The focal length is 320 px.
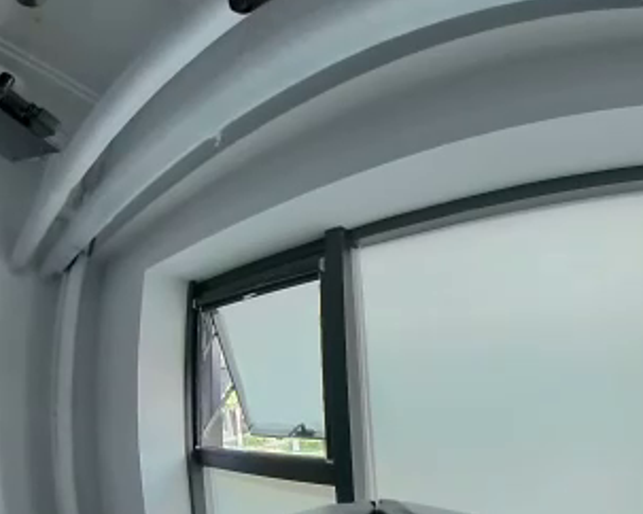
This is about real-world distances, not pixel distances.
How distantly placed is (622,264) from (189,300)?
5.943 feet

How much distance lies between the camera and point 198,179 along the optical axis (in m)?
1.30

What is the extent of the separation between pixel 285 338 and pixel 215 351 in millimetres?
458

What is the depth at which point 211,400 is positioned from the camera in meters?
1.49

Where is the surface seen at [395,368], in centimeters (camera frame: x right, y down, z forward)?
(24.4, 36.6, 99.9)

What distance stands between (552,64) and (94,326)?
7.945ft

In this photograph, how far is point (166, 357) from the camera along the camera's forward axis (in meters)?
1.44

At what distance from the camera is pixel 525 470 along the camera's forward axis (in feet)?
2.19

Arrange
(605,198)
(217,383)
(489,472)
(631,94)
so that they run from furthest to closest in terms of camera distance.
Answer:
(217,383)
(605,198)
(489,472)
(631,94)

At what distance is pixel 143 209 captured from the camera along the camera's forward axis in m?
1.46

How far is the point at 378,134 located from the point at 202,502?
5.663 ft

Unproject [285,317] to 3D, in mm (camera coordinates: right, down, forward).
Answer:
(-161, 258, 1391)

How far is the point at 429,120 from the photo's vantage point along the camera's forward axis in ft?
2.74

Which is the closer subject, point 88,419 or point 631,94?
point 631,94

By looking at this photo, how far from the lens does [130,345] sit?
1.41m

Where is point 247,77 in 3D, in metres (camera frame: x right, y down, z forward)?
(-0.202, -0.481, 0.853)

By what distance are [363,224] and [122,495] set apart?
173.4cm

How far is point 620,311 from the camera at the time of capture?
2.208 ft

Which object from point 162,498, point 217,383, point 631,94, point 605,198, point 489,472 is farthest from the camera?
point 217,383

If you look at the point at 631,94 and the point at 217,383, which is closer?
the point at 631,94

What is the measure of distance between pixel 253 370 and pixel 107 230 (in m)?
1.11

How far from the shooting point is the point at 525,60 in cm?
73.6

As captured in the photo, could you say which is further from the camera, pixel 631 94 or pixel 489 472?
pixel 489 472
